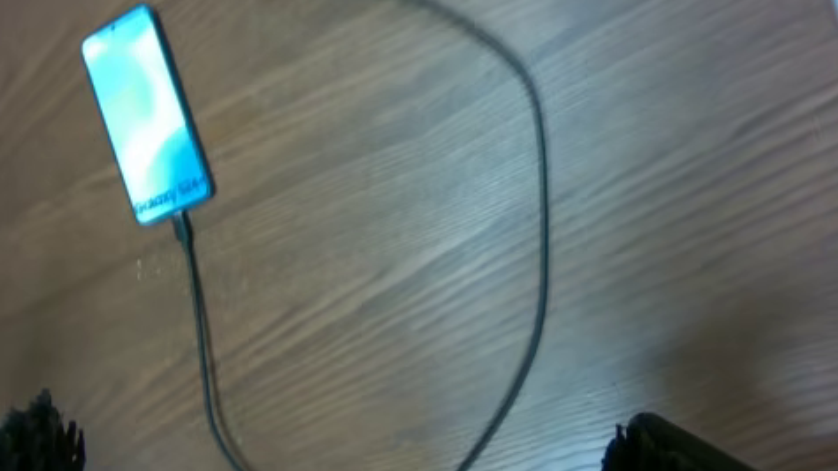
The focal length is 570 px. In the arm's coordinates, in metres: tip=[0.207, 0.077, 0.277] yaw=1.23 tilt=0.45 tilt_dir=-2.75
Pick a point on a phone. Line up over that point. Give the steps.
Phone: at (140, 97)
Going straight down, the gripper lands at: (496, 243)
Offset right in the image ≈ -0.270 m
Offset up in the image ≈ 0.101 m
Image right, in the arm's axes = (cos(yaw), sin(yaw)) = (cos(1.23), sin(1.23)) = (0.334, 0.942)
Image up, in the arm's axes = (-sin(yaw), cos(yaw)) = (-0.942, 0.334)
Move = offset right * image right + offset up * image up = -0.270 * (0.334, 0.942) + 0.101 * (-0.942, 0.334) = (-0.185, -0.221) m
Goal = tip + move = (0.207, 0.077) + (-0.185, -0.221) = (0.022, -0.144) m
Distance to move = sqrt((-0.185)^2 + (-0.221)^2) = 0.288 m
Lined up before moving (within 0.02 m)? 0.288 >= 0.02, so no
